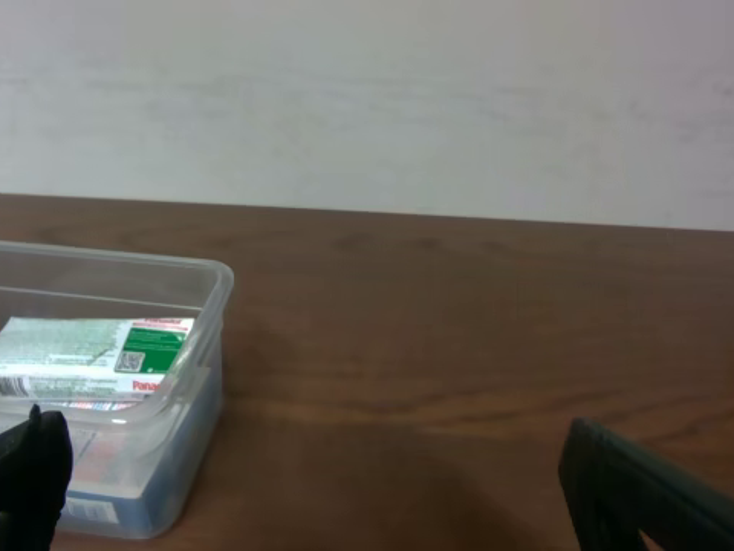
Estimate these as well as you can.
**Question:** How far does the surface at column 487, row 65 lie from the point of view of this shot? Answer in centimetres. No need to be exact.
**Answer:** 54

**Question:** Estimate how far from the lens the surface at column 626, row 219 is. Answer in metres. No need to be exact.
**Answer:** 0.63

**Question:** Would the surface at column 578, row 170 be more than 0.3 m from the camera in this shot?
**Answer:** yes

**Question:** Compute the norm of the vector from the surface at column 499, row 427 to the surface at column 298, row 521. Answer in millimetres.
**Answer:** 144

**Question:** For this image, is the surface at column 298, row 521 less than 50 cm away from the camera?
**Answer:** yes

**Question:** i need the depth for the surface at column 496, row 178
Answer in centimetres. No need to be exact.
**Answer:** 60

